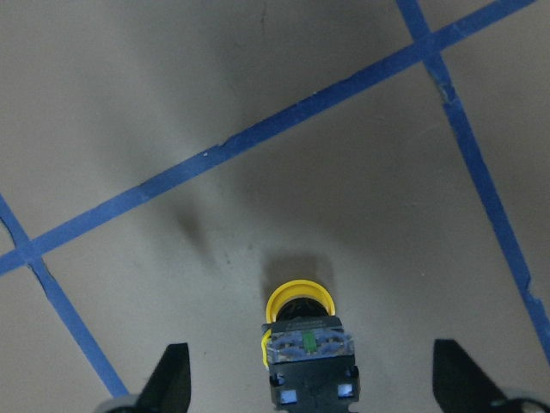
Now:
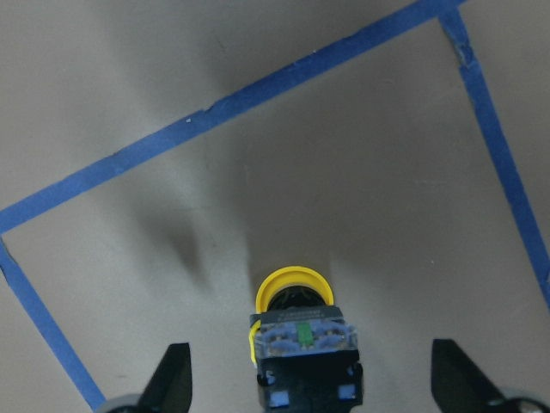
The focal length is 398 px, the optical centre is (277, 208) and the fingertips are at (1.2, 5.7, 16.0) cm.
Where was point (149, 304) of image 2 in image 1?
[171, 314]
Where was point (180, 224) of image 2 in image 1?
[199, 244]
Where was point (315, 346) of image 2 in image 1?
[318, 352]
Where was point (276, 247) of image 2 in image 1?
[283, 263]
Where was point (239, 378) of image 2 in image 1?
[252, 379]
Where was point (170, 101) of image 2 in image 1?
[189, 139]
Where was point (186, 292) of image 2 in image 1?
[204, 303]
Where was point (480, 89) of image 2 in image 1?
[462, 123]
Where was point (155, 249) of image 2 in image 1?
[177, 266]
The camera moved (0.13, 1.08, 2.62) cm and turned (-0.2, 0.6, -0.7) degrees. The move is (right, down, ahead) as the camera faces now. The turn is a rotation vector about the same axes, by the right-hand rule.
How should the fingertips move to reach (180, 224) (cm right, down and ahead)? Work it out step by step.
Same point in image 1: (199, 244)
Lens distortion: small
With the camera's turn undone = (199, 244) rotated by (0.2, -0.6, 0.7) degrees = (194, 242)
Parallax in y = 242 - 224 = 18 px
Pixels from centre = 242 - 208 = 34 px
Depth = (focal length * move down - pixels from centre * move ahead) / parallax = (398 * 1.08 - 34 * 2.62) / 18 = (429.84 - 89.08) / 18 = 340.76 / 18 = 18.9 cm
Right of the camera = (x - centre x) * depth / focal length = (180 - 277) * 18.9 / 398 = -4.6 cm
Down from the camera = (y - centre y) * depth / focal length = (224 - 208) * 18.9 / 398 = 0.8 cm
Offset = (right, down, depth) - fingertips = (-4.6, 0.8, 18.9) - (1.2, 5.7, 16.0) = (-5.8, -4.9, 2.9) cm
Between the fingers? no
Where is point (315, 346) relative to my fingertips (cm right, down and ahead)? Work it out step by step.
Same point in image 1: (318, 352)
Lens distortion: small
With the camera's turn undone = (318, 352) rotated by (0.2, -0.6, 0.7) degrees = (312, 351)
Parallax in y = 351 - 346 = 5 px, too small to triangulate
Estimated depth: about 13.3 cm
Right of the camera = (x - centre x) * depth / focal length = (315 - 277) * 13.3 / 398 = 1.3 cm
Down from the camera = (y - centre y) * depth / focal length = (346 - 208) * 13.3 / 398 = 4.6 cm
Offset = (right, down, depth) - fingertips = (1.3, 4.6, 13.3) - (1.2, 5.7, 16.0) = (0.1, -1.1, -2.7) cm
Between the fingers? maybe
